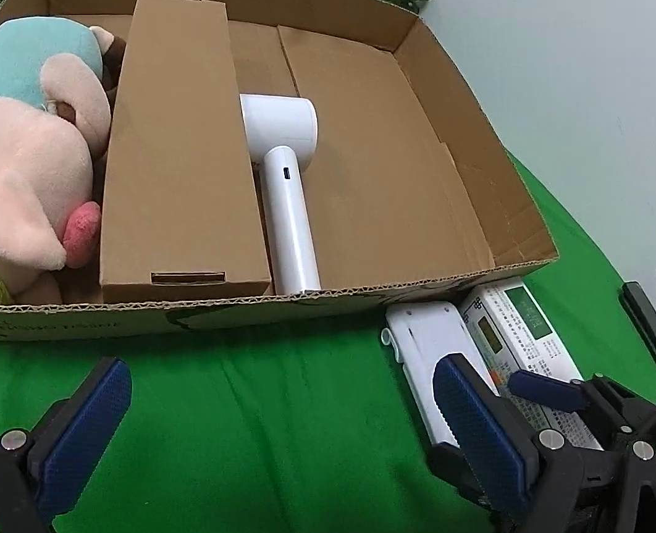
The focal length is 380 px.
Q1. Depth estimate for the plush toy at (x=15, y=167), please.
A1. 114 millimetres.

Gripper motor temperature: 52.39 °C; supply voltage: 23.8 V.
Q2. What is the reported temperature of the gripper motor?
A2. 52.39 °C

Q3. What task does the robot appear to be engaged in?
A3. The robot appears to be packing items into a container or removing them from it.

Q4. How much further from the camera does the cardboard tray at (x=477, y=167) appear to be than the white hair dryer at (x=285, y=178)?
A4. 129 millimetres.

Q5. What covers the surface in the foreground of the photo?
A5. The surface is covered with a green cloth.

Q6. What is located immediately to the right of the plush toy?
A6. A plain brown cardboard box

